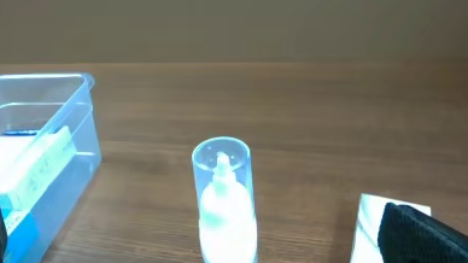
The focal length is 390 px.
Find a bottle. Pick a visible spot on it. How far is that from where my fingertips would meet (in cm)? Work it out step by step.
Where the fingertips would meet: at (201, 220), depth ≈ 9.5 cm
Bottle: at (221, 155), depth ≈ 19.5 cm
Ahead = object depth − fingertip depth = 19.5 − 9.5 = 10.0 cm
Right of the fingertips ≈ 0.9 cm
Down from the fingertips ≈ 0.4 cm
Total distance = √(ahead² + right² + down²) = √(10.0² + 0.9² + 0.4²) = 10.0 cm
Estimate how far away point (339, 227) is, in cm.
31.2
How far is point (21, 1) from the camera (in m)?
0.667
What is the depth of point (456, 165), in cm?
36.2
